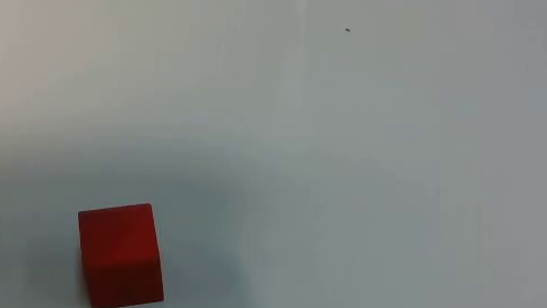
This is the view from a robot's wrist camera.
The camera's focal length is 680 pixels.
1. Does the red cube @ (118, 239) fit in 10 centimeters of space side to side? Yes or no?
Yes
